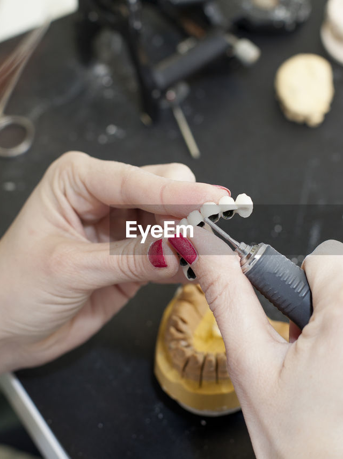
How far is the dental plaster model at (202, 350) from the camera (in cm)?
36.1
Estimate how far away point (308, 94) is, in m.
0.47
